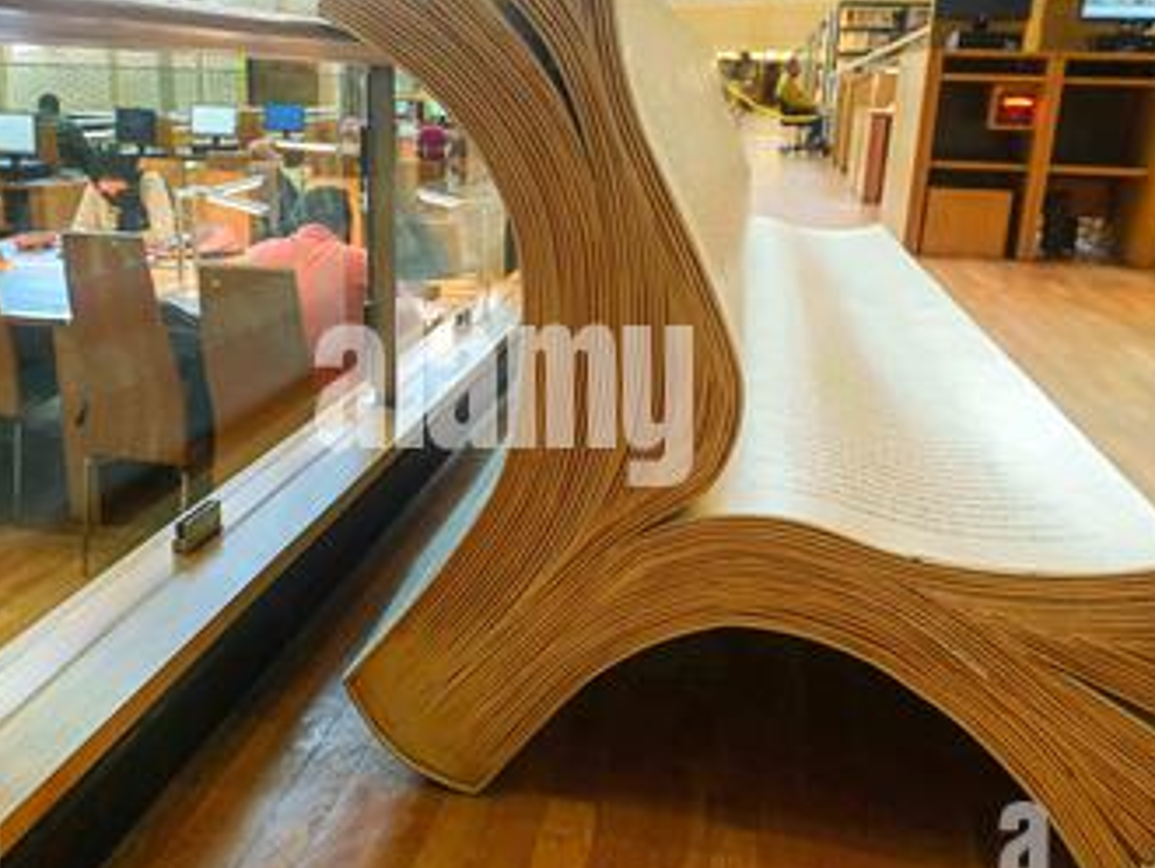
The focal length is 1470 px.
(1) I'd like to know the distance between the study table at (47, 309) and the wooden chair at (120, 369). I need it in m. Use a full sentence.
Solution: As the crow flies, the study table at (47, 309) to the wooden chair at (120, 369) is 0.41 metres.
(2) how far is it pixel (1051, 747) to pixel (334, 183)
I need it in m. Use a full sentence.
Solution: In the real scene, pixel (1051, 747) and pixel (334, 183) are separated by 2.98 metres, point to point.
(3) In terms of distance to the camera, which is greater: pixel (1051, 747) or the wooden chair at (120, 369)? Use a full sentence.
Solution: Ranking pixel (1051, 747) and the wooden chair at (120, 369) by depth, the farther comes out as the wooden chair at (120, 369).
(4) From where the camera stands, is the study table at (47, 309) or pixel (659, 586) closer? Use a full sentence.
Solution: Measured from the camera, the closer of the study table at (47, 309) and pixel (659, 586) is pixel (659, 586).
